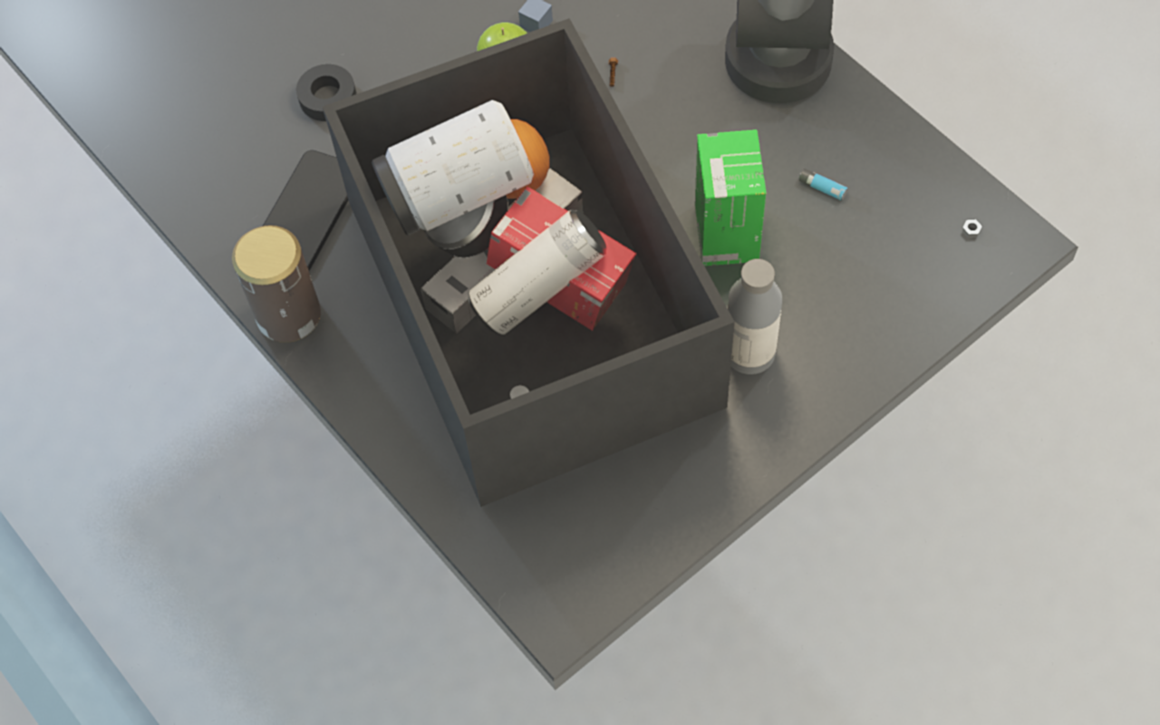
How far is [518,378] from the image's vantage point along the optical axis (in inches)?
66.94

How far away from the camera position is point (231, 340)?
2601mm

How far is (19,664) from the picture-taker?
1.07 metres

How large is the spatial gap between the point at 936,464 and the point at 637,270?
2.860 ft

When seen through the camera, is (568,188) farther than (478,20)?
No

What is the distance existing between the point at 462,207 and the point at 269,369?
1.04 m

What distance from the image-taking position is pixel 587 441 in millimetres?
1614

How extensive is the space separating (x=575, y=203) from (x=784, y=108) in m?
0.27

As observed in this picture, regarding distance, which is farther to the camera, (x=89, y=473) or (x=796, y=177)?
(x=89, y=473)

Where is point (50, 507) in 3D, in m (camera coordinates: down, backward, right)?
(0.210, -2.480, -0.766)

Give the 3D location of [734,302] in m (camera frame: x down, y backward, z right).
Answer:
(-0.056, -1.605, 0.145)

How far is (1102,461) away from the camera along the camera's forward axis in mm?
2452

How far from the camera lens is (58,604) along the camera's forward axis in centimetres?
201.9

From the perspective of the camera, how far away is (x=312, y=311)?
5.617 ft

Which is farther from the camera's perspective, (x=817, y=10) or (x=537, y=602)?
(x=817, y=10)

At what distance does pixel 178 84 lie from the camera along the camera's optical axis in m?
1.89

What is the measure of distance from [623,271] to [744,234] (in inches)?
6.18

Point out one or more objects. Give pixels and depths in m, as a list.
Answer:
- nut (973, 225): 1.764 m
- box (729, 197): 1.648 m
